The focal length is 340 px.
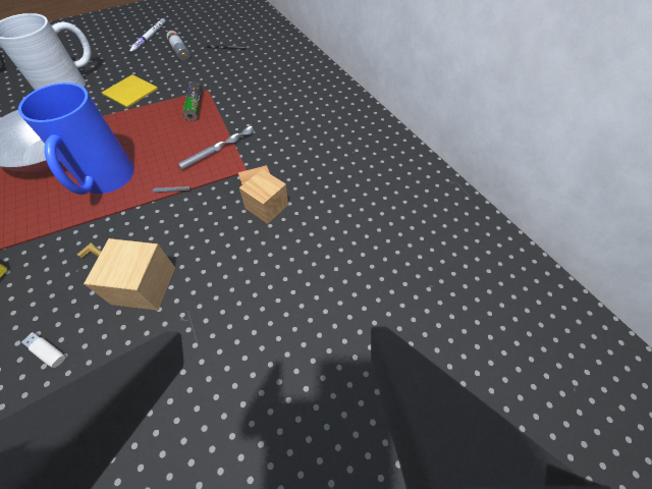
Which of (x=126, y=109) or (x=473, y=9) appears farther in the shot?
(x=126, y=109)

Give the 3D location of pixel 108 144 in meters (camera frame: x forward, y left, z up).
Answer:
(0.407, 0.259, 0.120)

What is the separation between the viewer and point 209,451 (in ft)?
0.96

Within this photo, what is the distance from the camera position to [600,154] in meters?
0.35

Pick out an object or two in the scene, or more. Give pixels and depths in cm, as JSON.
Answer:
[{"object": "hex key", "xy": [90, 250], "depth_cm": 39.3}, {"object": "battery", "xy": [193, 101], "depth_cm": 51.5}, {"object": "mug", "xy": [76, 139], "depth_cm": 37.4}, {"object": "block", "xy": [264, 196], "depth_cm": 39.6}, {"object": "plug", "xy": [44, 349], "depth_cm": 32.7}]

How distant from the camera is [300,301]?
36.9 cm

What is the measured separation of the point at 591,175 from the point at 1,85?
0.86 meters

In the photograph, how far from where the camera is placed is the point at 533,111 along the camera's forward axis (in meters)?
0.39

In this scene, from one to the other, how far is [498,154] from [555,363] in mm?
262

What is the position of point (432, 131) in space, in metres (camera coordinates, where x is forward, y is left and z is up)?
(0.539, -0.168, 0.178)

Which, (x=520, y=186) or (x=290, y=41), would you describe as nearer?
(x=520, y=186)

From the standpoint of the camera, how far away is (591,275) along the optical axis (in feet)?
1.36

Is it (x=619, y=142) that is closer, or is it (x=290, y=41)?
(x=619, y=142)

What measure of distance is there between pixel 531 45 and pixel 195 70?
0.51 metres

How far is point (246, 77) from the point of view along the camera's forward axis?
23.14 inches

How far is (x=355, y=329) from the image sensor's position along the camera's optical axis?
13.91 inches

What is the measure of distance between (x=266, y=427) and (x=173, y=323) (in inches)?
5.56

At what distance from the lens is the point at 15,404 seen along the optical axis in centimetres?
31.0
